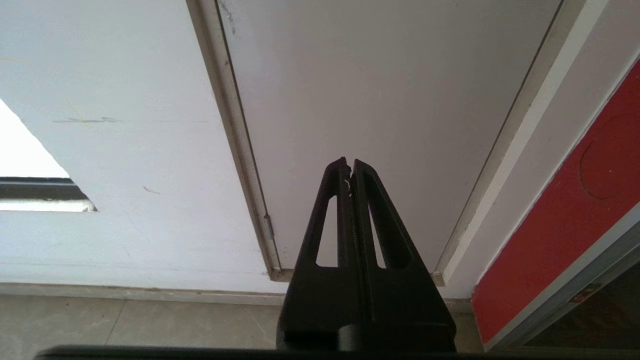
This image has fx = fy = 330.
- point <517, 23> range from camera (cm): 49.0
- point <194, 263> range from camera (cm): 101.4
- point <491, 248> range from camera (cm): 86.4
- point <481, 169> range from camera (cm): 71.0
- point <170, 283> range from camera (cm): 113.1
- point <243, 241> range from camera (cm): 91.3
